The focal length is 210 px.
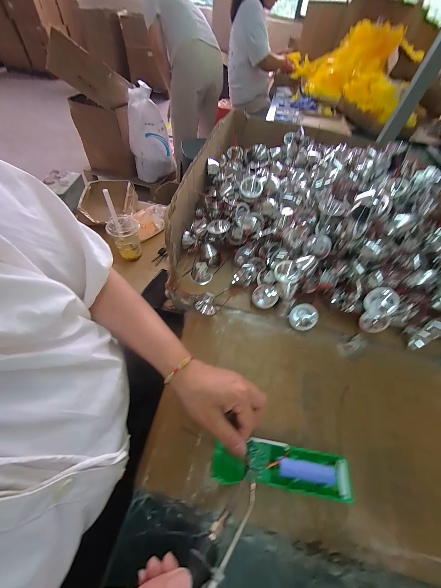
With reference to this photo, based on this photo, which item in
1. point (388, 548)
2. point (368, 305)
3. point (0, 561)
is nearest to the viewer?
point (0, 561)

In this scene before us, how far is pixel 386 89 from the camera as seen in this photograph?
2.440 feet

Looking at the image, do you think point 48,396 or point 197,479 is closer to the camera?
point 48,396

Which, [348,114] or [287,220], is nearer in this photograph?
[287,220]

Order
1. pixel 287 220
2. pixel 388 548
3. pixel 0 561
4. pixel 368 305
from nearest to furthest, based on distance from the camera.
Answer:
pixel 0 561, pixel 388 548, pixel 368 305, pixel 287 220

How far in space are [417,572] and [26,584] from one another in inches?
13.60

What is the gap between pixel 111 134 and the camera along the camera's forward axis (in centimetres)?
116.3

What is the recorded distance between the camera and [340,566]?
0.218m

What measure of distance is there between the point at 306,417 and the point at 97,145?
5.458 feet

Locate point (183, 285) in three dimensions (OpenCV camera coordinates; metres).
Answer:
(-0.068, -0.015, 0.385)

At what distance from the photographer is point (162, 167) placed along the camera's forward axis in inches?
55.77

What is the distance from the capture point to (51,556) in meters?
0.150

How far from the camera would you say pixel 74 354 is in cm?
18.4

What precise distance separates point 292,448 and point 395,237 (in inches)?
14.28

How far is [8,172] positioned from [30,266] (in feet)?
0.283

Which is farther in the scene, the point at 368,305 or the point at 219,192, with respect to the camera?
the point at 219,192

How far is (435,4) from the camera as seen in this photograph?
30.96 inches

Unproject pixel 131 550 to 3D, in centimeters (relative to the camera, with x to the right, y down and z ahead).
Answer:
(-9.3, 26.6, 21.9)

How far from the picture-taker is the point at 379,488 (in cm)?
24.9

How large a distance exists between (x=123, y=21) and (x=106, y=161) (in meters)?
0.723

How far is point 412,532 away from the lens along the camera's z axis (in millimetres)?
228

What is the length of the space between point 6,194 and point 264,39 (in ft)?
3.811

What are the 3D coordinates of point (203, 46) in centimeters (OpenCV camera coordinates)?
(-6.6, -95.6, 81.6)
